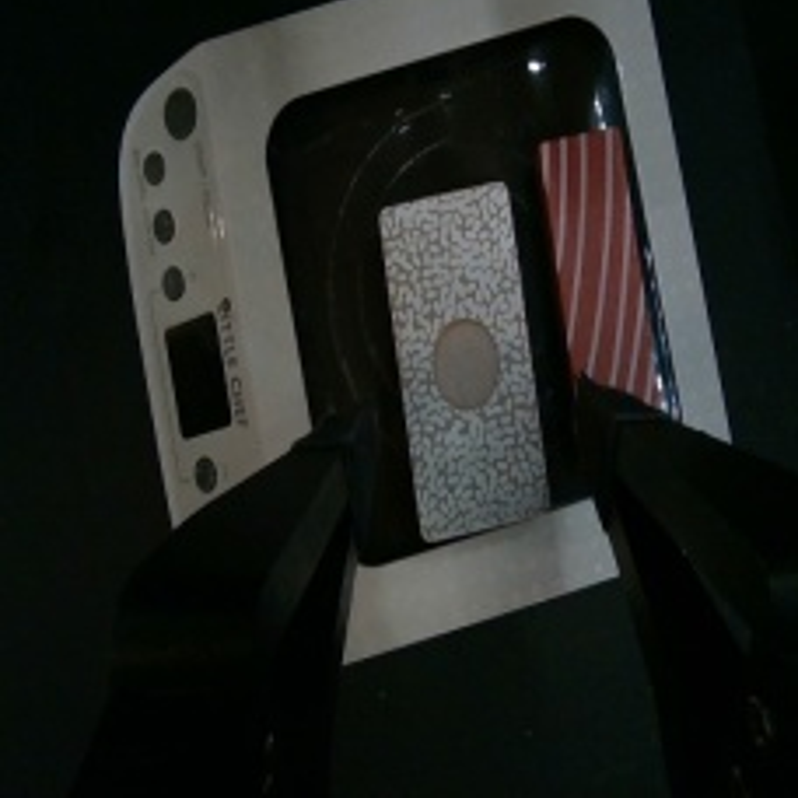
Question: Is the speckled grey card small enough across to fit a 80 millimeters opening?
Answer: Yes

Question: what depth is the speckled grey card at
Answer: Around 166 millimeters

